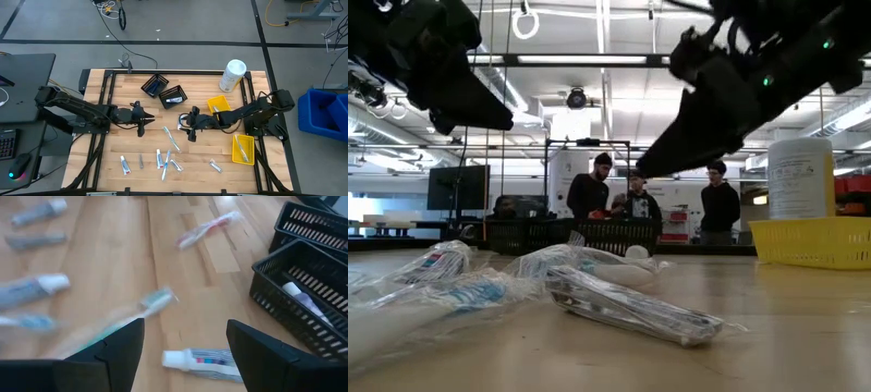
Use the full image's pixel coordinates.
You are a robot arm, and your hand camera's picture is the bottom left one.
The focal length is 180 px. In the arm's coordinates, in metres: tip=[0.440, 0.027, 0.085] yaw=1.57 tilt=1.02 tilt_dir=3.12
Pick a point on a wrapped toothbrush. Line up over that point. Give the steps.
Wrapped toothbrush: at (155, 300)
Spot straight below the gripper: (179, 364)
Gap right in the picture ≈ -0.028 m
Gap up in the picture ≈ 0.076 m
Picture right, in the arm's axes = (cos(yaw), sin(yaw)) = (cos(1.57), sin(1.57)) = (0.001, 1.000)
Picture up, in the arm's axes = (-sin(yaw), cos(yaw)) = (-1.000, 0.001)
Move = gap right × picture right + gap up × picture up = -0.028 × (0.001, 1.000) + 0.076 × (-1.000, 0.001) = (-0.076, -0.028) m
Goal = tip + move = (0.440, 0.027) + (-0.076, -0.028) = (0.364, -0.001) m
Length of the move = √((-0.076)² + (-0.028)²) = 0.081 m
Already lined up (within 0.02 m)? 0.081 ≥ 0.02, so no
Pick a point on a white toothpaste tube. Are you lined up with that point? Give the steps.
White toothpaste tube: at (201, 358)
Spot straight below the gripper: (179, 364)
Gap right in the picture ≈ 0.022 m
Gap up in the picture ≈ 0.005 m
Picture right, in the arm's axes = (cos(yaw), sin(yaw)) = (cos(1.57), sin(1.57)) = (0.001, 1.000)
Picture up, in the arm's axes = (-sin(yaw), cos(yaw)) = (-1.000, 0.001)
Move = gap right × picture right + gap up × picture up = 0.022 × (0.001, 1.000) + 0.005 × (-1.000, 0.001) = (-0.005, 0.022) m
Goal = tip + move = (0.440, 0.027) + (-0.005, 0.022) = (0.435, 0.049) m
Length of the move = √((-0.005)² + 0.022²) = 0.023 m
Lined up (within 0.02 m)? 0.023 ≥ 0.02, so no
